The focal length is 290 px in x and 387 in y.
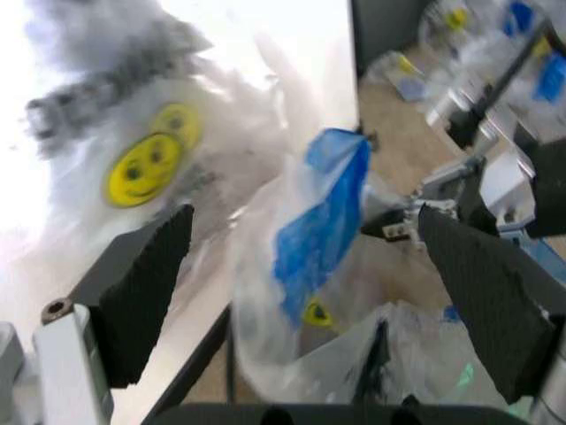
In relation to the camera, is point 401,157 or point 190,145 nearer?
point 190,145

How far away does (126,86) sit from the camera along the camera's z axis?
0.334 metres

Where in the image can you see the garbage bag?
(319, 230)

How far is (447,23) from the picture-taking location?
2.989 ft

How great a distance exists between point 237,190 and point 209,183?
1.72 inches

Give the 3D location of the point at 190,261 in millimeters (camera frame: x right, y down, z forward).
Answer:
(-139, 53, 433)

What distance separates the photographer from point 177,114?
380 mm

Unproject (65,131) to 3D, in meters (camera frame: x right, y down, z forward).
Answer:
(-0.229, -0.066, 0.300)

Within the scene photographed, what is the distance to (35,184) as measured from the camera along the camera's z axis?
293mm

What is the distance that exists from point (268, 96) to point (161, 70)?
133mm

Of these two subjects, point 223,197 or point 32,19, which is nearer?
point 32,19

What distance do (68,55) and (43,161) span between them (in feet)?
0.280

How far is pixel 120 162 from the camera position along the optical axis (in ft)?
1.135

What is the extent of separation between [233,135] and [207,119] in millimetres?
38

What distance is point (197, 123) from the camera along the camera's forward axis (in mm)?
384

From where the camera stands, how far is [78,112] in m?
0.304

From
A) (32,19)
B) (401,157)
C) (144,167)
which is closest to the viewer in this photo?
(32,19)

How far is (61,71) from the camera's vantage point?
0.288 metres
